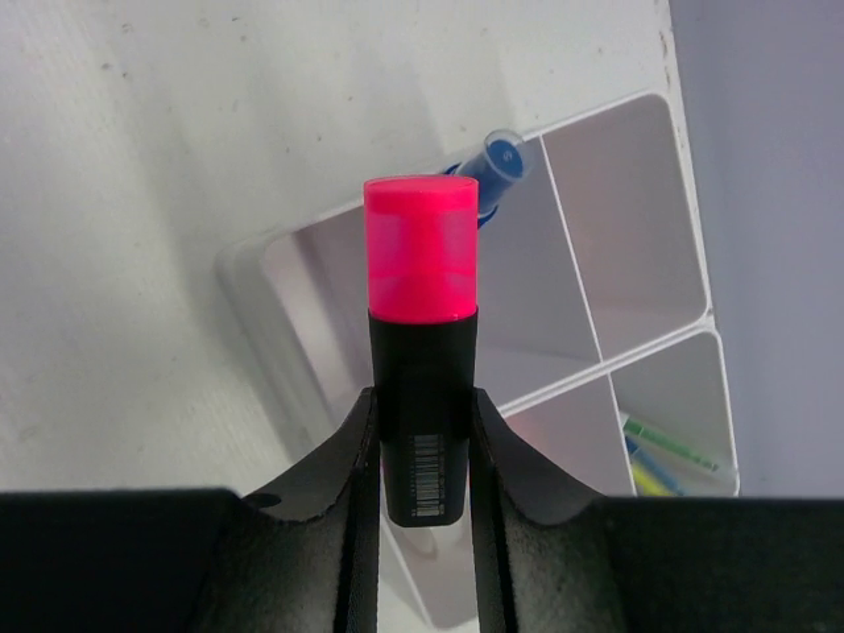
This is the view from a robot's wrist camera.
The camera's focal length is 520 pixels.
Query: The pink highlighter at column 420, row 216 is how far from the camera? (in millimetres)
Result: ~112 millimetres
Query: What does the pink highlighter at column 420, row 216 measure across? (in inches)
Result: ~1.0 inches
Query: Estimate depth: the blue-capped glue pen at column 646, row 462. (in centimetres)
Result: ~25.4 centimetres
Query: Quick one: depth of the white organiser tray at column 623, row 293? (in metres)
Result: ~0.238 metres
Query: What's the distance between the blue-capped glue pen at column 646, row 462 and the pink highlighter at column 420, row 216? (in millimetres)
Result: ~201 millimetres
